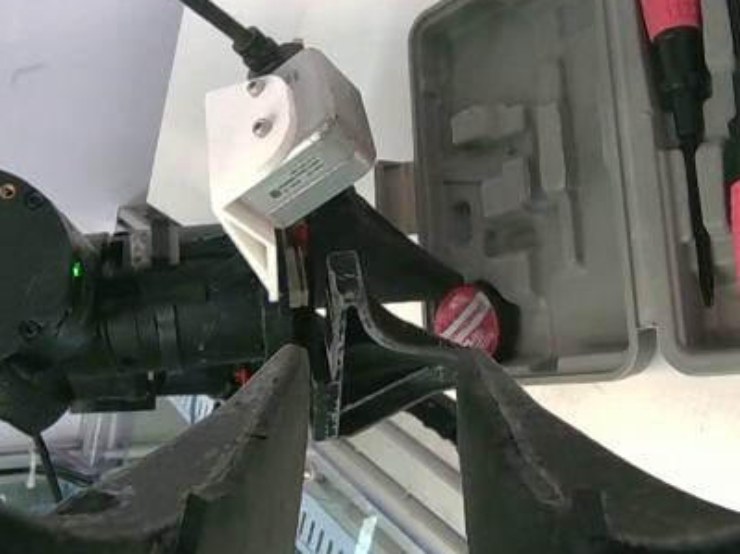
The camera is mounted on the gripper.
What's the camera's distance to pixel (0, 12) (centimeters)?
Approximately 67.5 cm.
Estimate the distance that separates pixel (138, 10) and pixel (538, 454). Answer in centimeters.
Approximately 75.8 cm.
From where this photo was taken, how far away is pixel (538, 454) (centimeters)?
Approximately 8.9 cm.
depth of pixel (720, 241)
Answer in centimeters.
Approximately 26.3 cm.
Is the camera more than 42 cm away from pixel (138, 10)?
Yep.
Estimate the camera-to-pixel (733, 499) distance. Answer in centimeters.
Approximately 26.5 cm.
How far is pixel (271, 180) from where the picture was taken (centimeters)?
Approximately 21.3 cm.
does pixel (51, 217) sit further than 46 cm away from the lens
Nope.
